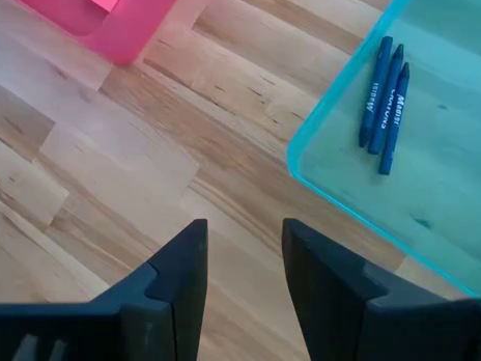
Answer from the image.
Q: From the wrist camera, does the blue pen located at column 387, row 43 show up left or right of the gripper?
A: Right, that's it.
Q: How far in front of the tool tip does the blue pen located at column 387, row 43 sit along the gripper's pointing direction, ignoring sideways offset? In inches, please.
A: 7.3 inches more.
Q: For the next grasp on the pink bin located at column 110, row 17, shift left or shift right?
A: For the pink bin located at column 110, row 17, it's left.
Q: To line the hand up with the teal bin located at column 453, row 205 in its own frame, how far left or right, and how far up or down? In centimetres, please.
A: It's 16.5 centimetres to the right and 5.3 centimetres down in the gripper's frame.
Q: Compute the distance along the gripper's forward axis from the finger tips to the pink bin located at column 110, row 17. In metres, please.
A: Approx. 0.165 metres.
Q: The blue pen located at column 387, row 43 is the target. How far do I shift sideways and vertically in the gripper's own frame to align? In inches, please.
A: To line the gripper up with the blue pen located at column 387, row 43 in its own frame, it should move 4.8 inches to the right and 2.4 inches up.
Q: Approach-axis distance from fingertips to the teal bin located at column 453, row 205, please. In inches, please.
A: 5.1 inches or so.
